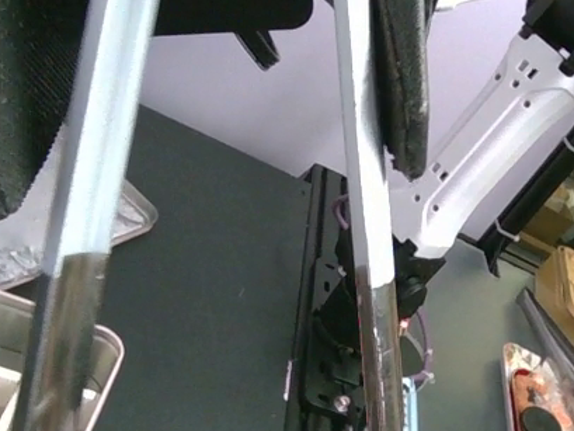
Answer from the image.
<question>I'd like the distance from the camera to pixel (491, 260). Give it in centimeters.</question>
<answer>86.5</answer>
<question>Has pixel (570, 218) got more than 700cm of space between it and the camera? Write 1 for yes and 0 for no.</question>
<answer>0</answer>
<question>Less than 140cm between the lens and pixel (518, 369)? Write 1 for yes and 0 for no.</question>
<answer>1</answer>
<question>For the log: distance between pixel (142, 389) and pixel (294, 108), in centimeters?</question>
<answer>42.8</answer>
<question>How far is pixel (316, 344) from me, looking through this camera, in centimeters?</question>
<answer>57.5</answer>
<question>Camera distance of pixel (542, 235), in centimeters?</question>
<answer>304.2</answer>
